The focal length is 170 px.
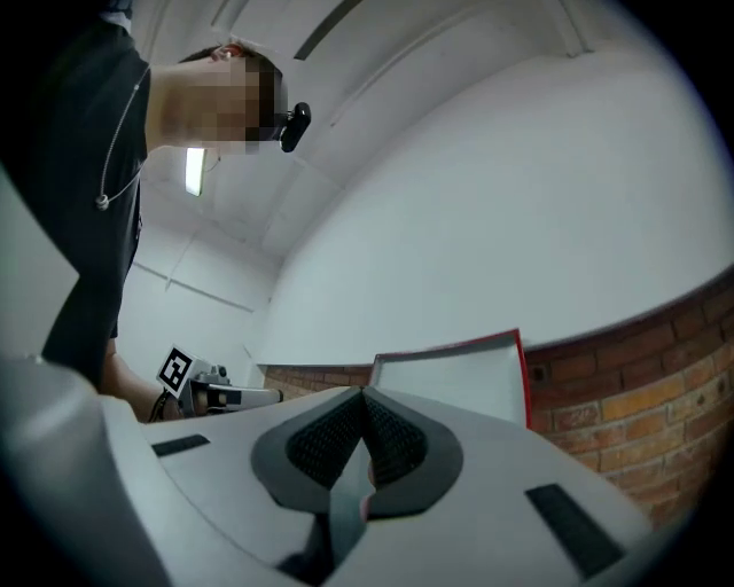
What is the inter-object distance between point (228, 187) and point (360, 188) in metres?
1.703

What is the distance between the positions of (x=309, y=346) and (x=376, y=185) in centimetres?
111.3

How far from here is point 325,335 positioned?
0.839m

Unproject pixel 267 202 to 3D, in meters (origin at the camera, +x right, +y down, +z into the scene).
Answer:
(-1.204, -1.121, 1.785)

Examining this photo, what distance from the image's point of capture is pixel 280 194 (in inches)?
66.76

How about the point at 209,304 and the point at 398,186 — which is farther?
the point at 209,304

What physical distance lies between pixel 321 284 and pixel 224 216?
2.181 metres

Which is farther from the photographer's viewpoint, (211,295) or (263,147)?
(211,295)

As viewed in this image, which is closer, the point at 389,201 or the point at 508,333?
the point at 508,333

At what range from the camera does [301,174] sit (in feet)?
4.933

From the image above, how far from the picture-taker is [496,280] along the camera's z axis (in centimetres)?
34.6

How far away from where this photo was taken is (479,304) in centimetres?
36.0

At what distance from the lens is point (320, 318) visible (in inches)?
37.12

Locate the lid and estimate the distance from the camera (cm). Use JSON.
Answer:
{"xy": [459, 374], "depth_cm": 32.1}

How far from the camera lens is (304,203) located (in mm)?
1805

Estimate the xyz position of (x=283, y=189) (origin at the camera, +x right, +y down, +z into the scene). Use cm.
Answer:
(-93.0, -117.3, 165.2)

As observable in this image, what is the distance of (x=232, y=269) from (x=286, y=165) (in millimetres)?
1668

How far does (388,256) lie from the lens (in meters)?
0.688
